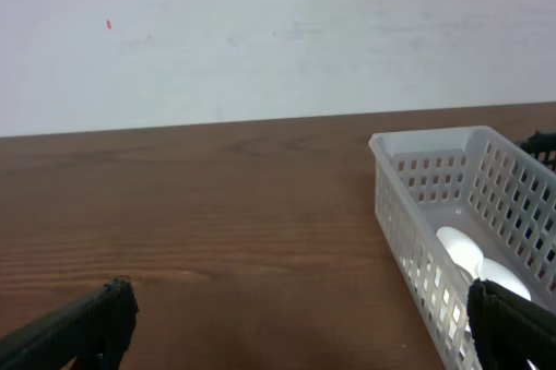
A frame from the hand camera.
The white container at (459, 180) is located 33.6 centimeters from the end effector's fingertips.
